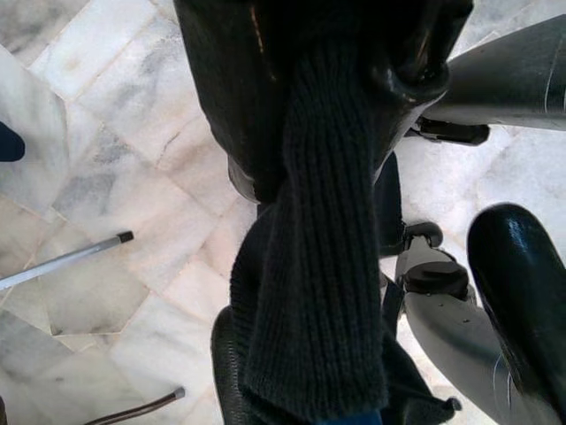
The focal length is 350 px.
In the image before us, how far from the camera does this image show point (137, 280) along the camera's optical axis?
869mm

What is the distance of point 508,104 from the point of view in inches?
10.79

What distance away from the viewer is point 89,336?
0.92 meters

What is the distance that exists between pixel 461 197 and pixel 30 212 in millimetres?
1001

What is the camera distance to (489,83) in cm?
28.3

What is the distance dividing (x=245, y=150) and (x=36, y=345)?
3.780 feet

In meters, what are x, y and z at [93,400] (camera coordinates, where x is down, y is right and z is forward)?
(0.506, -0.530, 0.973)

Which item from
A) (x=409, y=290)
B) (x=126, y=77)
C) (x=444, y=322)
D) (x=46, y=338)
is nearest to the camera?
(x=444, y=322)

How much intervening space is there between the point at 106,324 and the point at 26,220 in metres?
0.33

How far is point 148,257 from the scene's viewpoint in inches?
33.61

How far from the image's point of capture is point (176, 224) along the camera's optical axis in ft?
2.72

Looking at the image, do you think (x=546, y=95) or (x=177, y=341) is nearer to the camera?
(x=546, y=95)

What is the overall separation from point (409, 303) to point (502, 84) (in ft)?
0.82

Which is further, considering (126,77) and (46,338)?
(46,338)

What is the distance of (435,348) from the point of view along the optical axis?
0.33 meters

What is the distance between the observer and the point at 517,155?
70.3 centimetres

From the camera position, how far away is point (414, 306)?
398mm

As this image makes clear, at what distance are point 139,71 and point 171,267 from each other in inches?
17.75

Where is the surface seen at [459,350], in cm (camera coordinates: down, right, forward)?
(10.9, 14.6, 29.1)

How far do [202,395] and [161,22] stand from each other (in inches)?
36.19

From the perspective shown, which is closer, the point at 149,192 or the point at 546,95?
the point at 546,95

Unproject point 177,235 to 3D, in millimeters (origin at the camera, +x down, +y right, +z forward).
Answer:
(39, -251, 834)

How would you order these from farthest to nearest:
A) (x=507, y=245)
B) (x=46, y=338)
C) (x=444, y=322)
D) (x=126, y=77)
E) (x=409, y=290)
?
(x=46, y=338)
(x=126, y=77)
(x=409, y=290)
(x=444, y=322)
(x=507, y=245)
